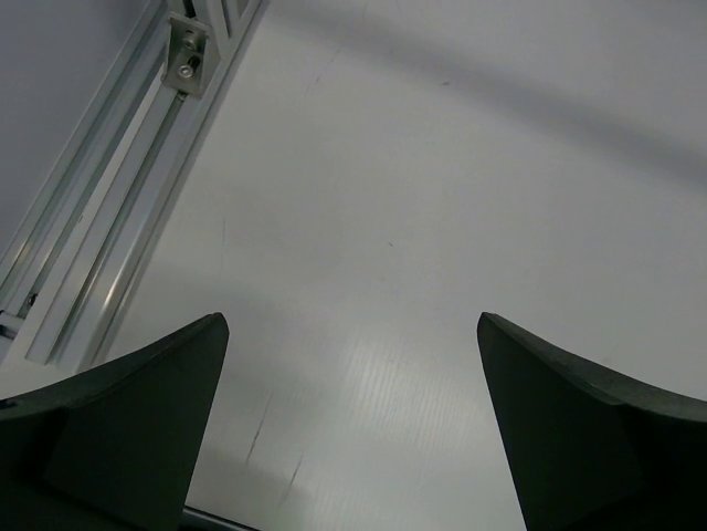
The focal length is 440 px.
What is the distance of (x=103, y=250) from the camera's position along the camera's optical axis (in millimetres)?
332

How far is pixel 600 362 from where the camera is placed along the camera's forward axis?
0.414m

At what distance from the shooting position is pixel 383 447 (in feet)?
1.217

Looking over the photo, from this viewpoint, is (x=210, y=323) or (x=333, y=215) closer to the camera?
(x=210, y=323)

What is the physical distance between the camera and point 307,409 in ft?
1.206

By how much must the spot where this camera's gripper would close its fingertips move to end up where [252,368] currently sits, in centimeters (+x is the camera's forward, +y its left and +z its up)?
(21.8, 8.6, -6.5)

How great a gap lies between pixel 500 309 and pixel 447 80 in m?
0.238

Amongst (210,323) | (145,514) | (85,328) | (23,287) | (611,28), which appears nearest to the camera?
(145,514)

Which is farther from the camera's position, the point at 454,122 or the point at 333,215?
the point at 454,122

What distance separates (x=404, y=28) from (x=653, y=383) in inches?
17.11

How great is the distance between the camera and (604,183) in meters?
0.450

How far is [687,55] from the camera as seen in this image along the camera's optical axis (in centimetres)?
49.6

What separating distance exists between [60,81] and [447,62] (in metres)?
0.357

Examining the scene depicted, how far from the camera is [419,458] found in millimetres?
374

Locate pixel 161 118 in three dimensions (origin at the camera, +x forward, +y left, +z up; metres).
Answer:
(0.358, 0.162, 0.128)

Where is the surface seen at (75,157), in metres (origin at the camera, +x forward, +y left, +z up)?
(0.381, 0.249, 0.102)

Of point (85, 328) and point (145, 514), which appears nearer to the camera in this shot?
point (145, 514)

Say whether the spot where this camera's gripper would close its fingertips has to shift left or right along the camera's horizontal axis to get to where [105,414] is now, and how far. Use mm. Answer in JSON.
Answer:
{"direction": "left", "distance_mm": 45}

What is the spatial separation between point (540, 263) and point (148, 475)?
401mm

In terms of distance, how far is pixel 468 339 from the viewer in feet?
1.308

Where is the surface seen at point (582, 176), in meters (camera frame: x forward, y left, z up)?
(0.447, -0.236, 0.100)

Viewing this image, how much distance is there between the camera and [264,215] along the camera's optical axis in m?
0.392

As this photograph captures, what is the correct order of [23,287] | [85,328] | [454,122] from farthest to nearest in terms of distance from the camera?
[454,122], [23,287], [85,328]

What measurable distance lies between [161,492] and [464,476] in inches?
13.14

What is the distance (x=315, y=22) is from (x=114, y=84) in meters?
0.203

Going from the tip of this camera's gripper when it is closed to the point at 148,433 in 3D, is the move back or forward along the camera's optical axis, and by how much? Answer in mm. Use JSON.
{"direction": "back", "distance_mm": 54}

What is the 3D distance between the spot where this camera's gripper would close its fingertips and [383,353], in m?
0.243
